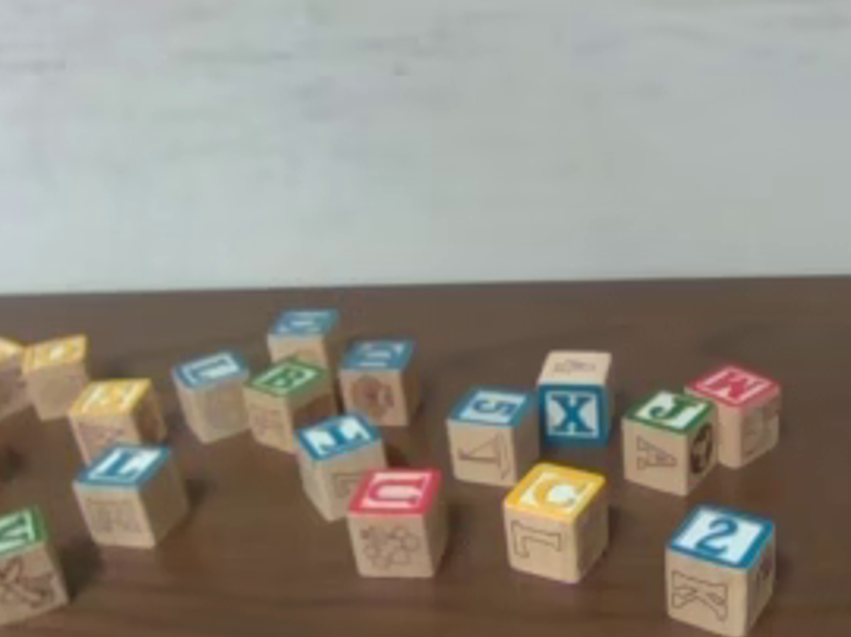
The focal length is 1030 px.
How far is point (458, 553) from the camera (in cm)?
39.9
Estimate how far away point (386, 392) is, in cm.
47.7
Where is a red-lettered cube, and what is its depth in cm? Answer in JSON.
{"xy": [398, 525], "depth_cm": 37.5}
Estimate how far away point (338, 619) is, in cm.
36.9
